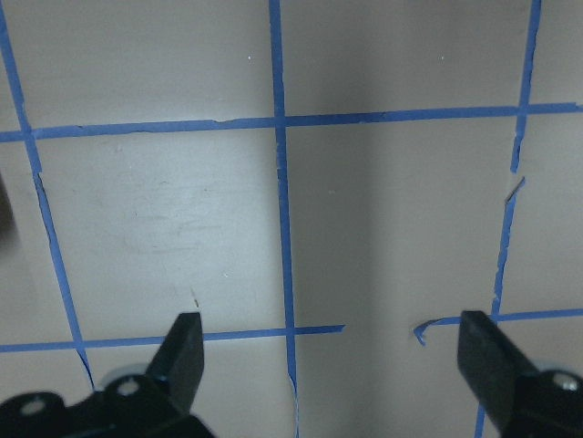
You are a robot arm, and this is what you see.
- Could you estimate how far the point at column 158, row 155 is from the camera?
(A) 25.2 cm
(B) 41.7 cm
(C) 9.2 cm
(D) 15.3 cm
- B
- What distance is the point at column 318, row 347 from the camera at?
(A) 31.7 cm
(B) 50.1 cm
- B
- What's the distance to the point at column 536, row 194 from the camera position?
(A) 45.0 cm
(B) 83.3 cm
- A
